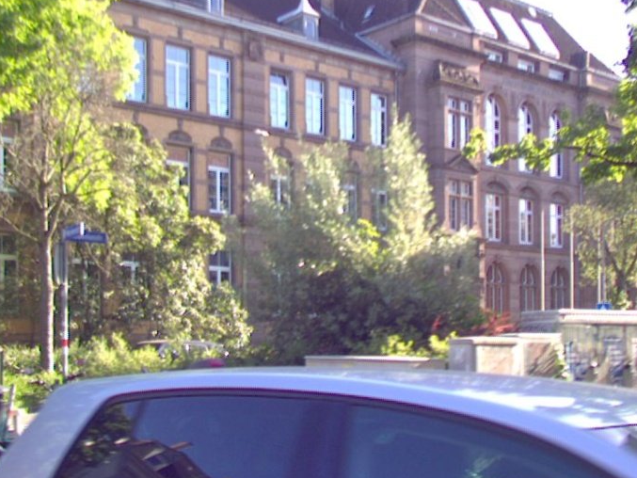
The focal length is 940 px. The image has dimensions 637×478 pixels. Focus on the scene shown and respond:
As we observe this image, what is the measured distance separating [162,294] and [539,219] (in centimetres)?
2958

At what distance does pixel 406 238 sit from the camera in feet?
35.3

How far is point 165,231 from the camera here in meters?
33.1

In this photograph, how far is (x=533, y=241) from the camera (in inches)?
2253

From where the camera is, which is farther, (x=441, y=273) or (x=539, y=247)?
(x=539, y=247)

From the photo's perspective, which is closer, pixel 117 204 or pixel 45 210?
pixel 45 210

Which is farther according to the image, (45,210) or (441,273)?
(45,210)

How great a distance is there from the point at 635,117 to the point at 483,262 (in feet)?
53.4

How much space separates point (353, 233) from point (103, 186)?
65.0 feet

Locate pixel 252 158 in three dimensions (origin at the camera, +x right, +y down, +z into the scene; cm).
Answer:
(-305, -351, 4310)

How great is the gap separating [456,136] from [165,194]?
2145cm

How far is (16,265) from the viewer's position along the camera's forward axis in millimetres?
35460

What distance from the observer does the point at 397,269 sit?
34.3 ft

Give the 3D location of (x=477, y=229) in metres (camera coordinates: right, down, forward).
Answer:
(1.78, -0.10, 10.74)

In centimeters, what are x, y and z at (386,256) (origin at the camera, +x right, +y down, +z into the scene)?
(78, 21, 1102)

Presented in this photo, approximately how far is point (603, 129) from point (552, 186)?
33.6 m

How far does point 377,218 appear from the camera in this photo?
38.9ft

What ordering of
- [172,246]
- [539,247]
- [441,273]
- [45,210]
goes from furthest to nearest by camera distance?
1. [539,247]
2. [172,246]
3. [45,210]
4. [441,273]

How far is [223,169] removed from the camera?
42.4 m

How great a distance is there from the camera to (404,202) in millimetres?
11106

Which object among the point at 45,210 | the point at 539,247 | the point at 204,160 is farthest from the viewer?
the point at 539,247

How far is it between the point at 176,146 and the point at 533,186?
81.5 feet

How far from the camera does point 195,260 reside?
3358cm
